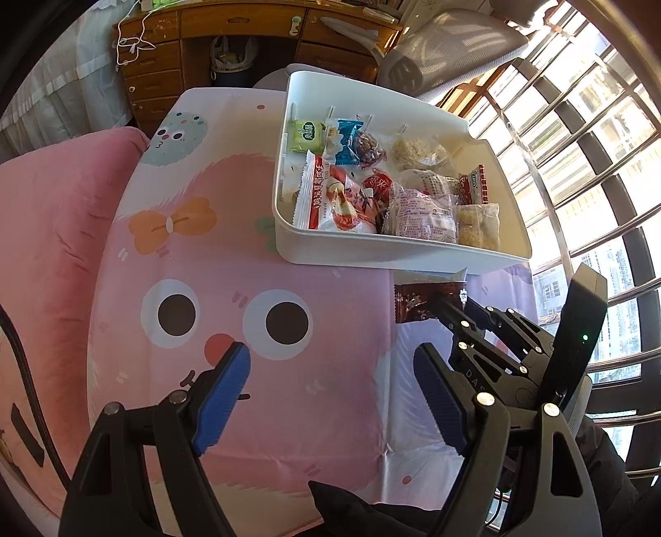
In camera coordinates, the spot at pixel x=143, y=242 has a depth of 0.221 m.
Of the spot at pixel x=347, y=437 and the spot at pixel x=295, y=131, nearest the camera position is the spot at pixel x=347, y=437.
Of the spot at pixel x=538, y=340 and the spot at pixel x=450, y=134, the shallower in depth is the spot at pixel x=538, y=340.
